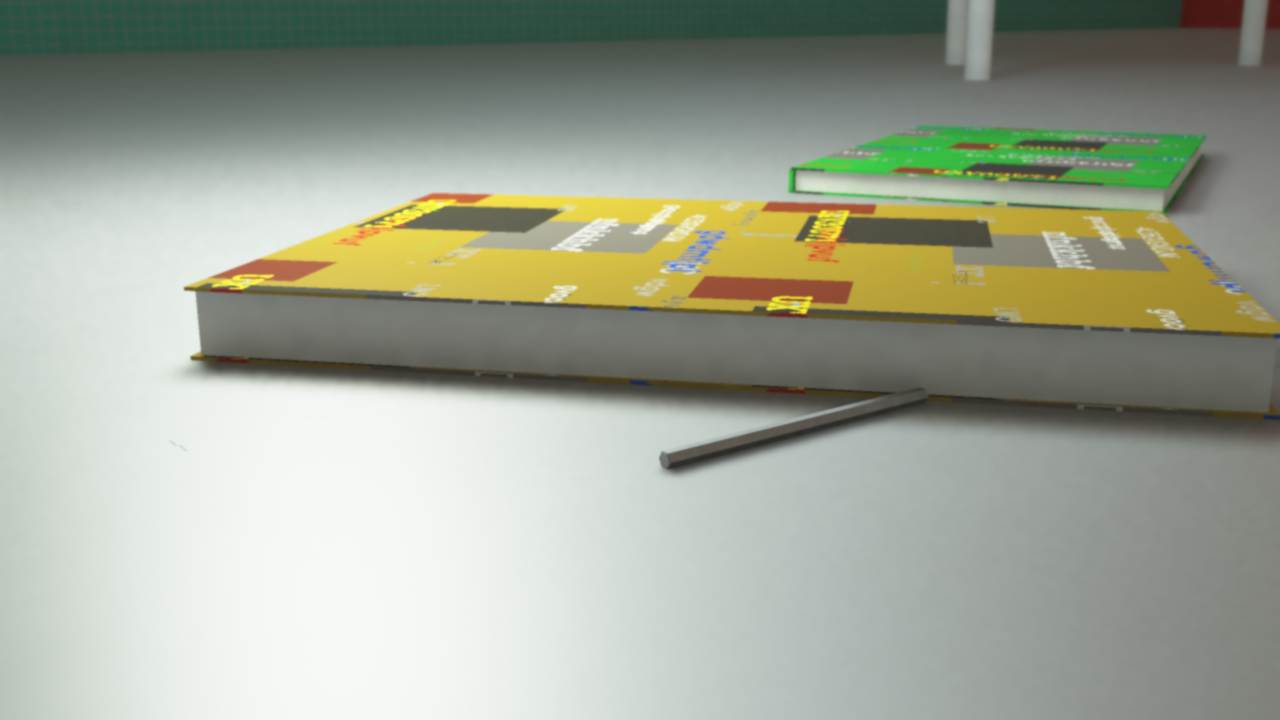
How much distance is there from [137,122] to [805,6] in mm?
2645

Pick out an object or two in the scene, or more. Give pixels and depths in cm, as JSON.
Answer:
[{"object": "book", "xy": [763, 301], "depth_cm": 29.5}]

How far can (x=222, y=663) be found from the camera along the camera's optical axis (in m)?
0.171

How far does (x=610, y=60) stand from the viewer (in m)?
2.006

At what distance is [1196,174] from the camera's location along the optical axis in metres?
0.651

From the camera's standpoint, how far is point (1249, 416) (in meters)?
0.269

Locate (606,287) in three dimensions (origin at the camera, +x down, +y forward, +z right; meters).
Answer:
(-0.017, 0.310, -0.008)

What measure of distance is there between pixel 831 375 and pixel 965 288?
1.73 inches

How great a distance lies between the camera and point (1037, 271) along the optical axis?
32.6 cm

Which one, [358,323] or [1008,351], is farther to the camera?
[358,323]

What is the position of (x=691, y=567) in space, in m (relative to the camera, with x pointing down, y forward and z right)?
(0.031, 0.200, 0.008)

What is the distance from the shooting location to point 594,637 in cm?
17.8

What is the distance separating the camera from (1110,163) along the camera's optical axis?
600 millimetres

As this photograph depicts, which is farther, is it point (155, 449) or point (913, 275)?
point (913, 275)

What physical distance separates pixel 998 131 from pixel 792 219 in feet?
1.273

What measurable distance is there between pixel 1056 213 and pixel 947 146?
0.877 feet

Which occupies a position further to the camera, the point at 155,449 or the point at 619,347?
the point at 619,347

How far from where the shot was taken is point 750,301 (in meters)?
0.295
